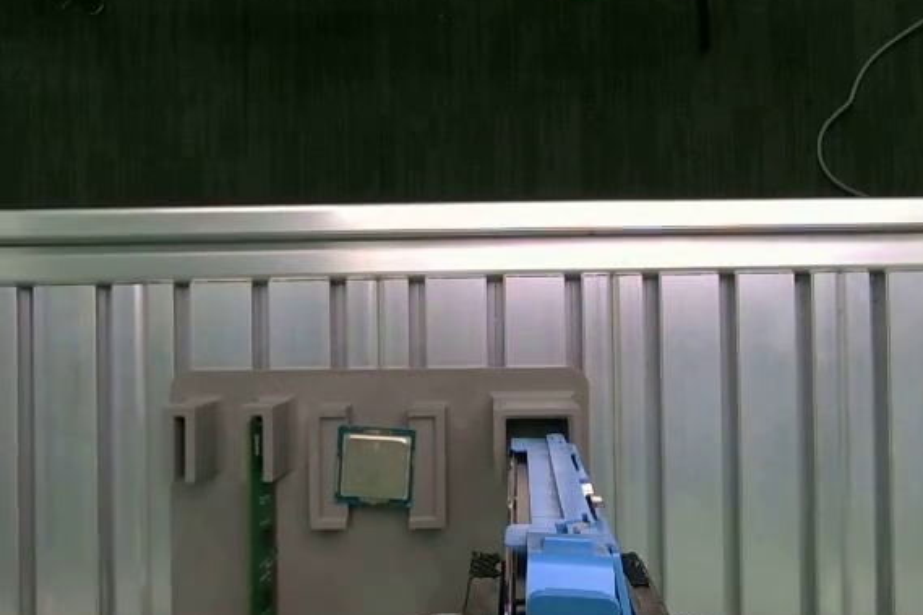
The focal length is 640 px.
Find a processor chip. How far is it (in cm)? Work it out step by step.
Pixel: (375, 466)
Endpoints: (372, 505), (376, 428)
Apparent span = sqrt((376 - 372)**2 + (505 - 428)**2) = 77 px
True span ~ 3.6 cm
Distance = focal length * true span / apparent span = 640 * 3.6 / 77 = 29.9 cm
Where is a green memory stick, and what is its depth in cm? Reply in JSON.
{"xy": [255, 536], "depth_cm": 29.2}
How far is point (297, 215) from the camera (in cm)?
32.3
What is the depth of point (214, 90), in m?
1.142
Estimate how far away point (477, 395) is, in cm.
31.7
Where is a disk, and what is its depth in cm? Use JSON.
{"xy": [558, 536], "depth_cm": 14.3}
